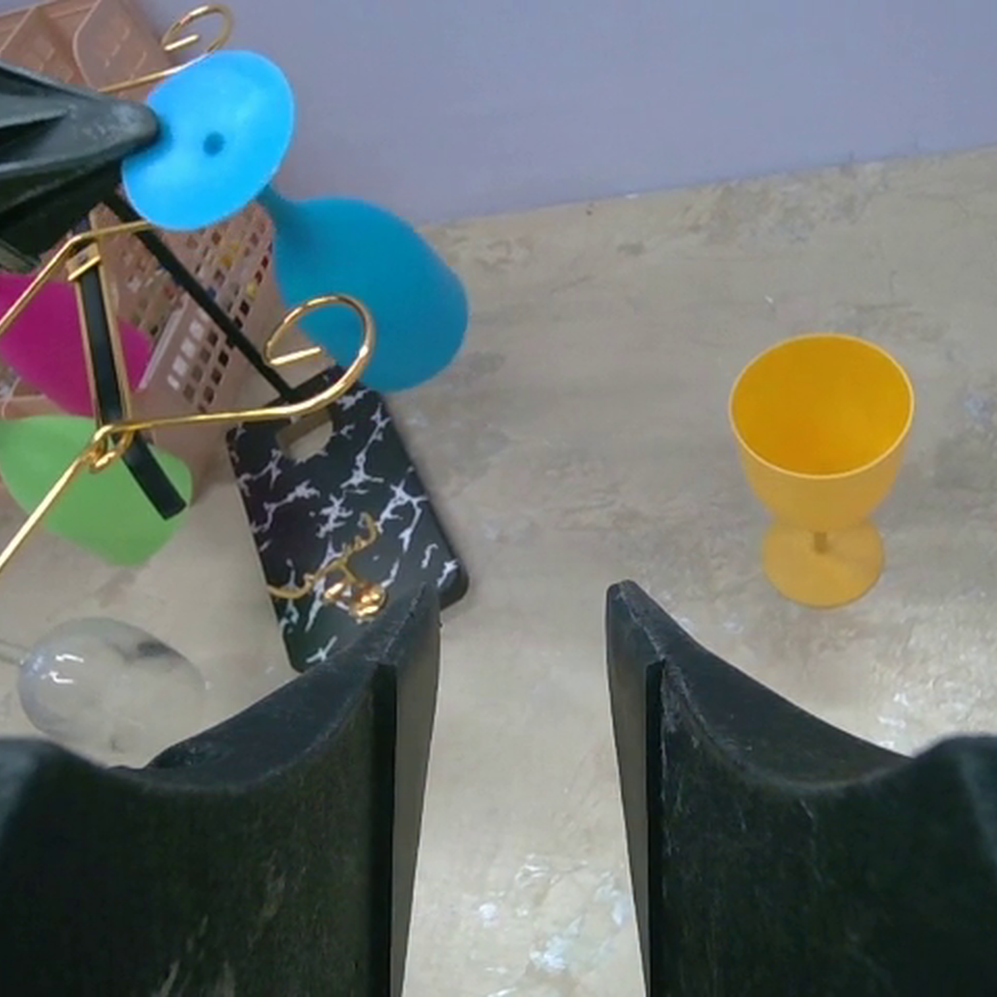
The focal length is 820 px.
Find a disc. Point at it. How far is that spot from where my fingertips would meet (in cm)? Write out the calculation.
Where the fingertips would meet: at (520, 596), depth ≈ 15.0 cm
Disc: at (225, 109), depth ≈ 30.3 cm
Ahead = object depth − fingertip depth = 30.3 − 15.0 = 15.3 cm
Right of the fingertips ≈ -11.2 cm
Down from the fingertips ≈ -16.6 cm
Total distance = √(ahead² + right² + down²) = √(15.3² + (-11.2)² + (-16.6)²) = 25.2 cm
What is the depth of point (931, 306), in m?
0.589
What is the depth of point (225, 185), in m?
0.297
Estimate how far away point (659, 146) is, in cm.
70.3
